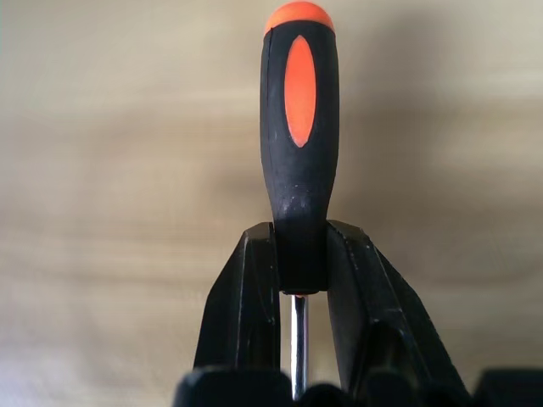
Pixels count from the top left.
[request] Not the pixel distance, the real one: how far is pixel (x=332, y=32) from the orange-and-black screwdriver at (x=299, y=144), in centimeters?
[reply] 3.4 centimeters
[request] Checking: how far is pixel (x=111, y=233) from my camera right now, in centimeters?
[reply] 16.2 centimeters
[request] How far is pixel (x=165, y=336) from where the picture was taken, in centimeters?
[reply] 14.6 centimeters
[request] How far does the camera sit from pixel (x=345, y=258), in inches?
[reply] 3.0 inches
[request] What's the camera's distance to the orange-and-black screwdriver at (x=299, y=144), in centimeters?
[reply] 8.8 centimeters
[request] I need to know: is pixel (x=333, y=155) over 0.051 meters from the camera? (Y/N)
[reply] Y
